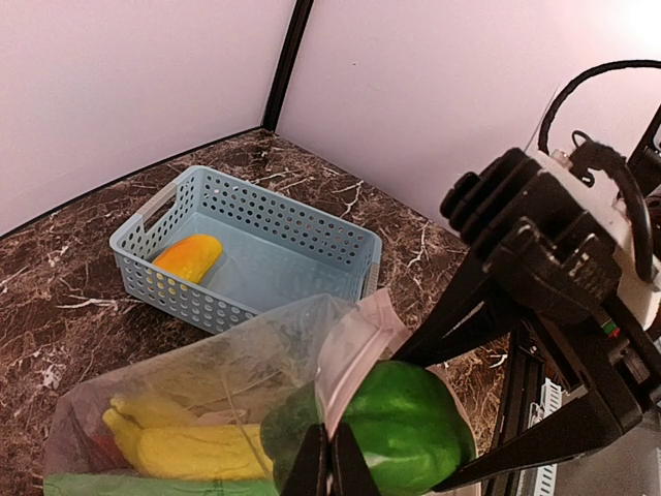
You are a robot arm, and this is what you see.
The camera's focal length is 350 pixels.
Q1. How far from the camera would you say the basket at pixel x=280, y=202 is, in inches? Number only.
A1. 19.6

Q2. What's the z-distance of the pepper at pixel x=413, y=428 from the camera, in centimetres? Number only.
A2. 11.9

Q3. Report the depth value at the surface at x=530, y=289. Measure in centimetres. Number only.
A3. 6.4

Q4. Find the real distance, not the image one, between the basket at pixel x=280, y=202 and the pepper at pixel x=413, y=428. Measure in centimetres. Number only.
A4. 41.2

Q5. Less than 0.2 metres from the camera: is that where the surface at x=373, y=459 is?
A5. yes

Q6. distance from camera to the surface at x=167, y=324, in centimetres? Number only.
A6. 38.1

